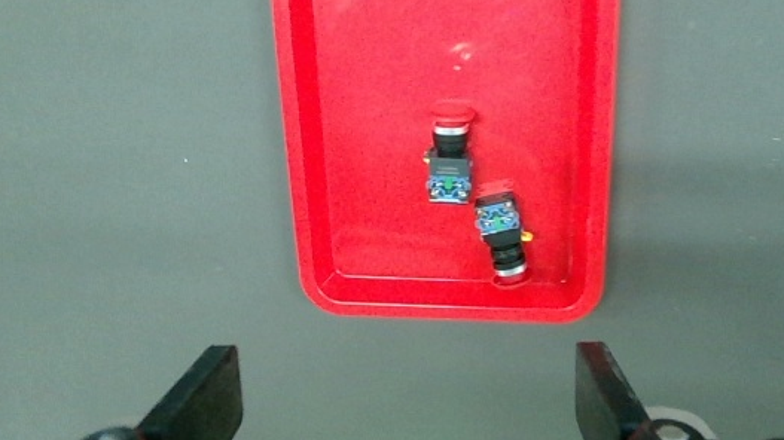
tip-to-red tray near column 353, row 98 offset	Left 7.0 cm, then up 8.9 cm, then forward 33.8 cm.
